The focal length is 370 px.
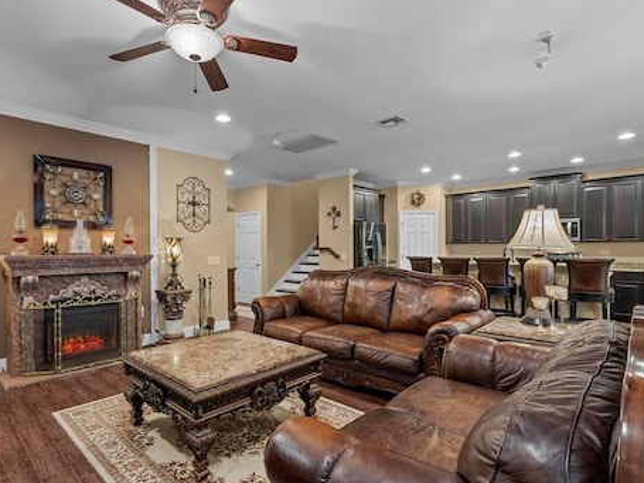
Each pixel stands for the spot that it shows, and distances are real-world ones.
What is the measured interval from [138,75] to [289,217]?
4.99 metres

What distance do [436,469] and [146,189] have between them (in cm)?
461

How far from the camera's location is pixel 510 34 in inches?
102

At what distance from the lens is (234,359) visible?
228 cm

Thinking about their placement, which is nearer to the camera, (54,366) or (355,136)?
(54,366)

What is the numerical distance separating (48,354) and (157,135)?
278 cm

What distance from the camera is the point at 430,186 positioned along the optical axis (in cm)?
800

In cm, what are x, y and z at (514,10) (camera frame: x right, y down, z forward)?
(114, -138, 234)

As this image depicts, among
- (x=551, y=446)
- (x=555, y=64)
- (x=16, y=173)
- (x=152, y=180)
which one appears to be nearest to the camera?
(x=551, y=446)

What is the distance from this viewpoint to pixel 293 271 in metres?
7.92

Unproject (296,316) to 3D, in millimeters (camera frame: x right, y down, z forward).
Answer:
(-286, 806, 3899)

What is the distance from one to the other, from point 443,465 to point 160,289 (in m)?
4.21

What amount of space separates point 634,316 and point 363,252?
18.4 feet

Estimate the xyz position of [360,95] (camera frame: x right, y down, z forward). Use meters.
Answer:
(0.34, -1.36, 3.52)

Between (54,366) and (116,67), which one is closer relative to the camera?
(116,67)

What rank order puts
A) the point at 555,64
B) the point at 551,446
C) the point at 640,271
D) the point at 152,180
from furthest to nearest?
the point at 640,271 → the point at 152,180 → the point at 555,64 → the point at 551,446

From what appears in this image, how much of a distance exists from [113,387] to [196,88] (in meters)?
2.69

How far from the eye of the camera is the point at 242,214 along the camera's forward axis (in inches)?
307

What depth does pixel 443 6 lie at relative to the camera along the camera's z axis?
2269 millimetres

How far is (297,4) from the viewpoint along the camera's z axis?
7.24 feet

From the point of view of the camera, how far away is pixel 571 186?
6.73 m

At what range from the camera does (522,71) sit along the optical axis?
312 cm

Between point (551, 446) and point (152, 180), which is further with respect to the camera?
point (152, 180)
